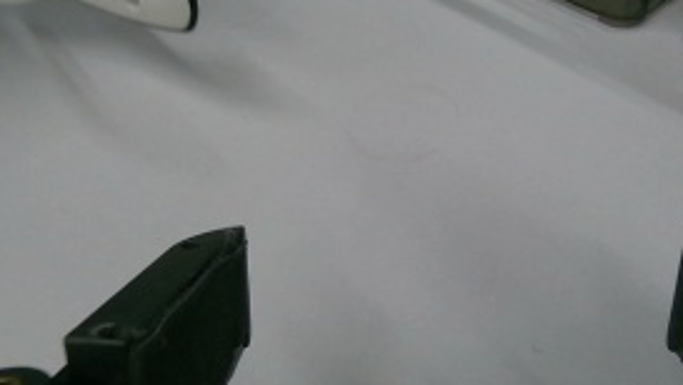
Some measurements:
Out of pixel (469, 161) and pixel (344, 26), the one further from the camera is pixel (344, 26).
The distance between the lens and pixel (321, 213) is 6.8 in.
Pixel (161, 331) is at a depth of 2.6 in.
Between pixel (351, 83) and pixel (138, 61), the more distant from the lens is pixel (138, 61).
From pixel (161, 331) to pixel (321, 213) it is 4.2 in.
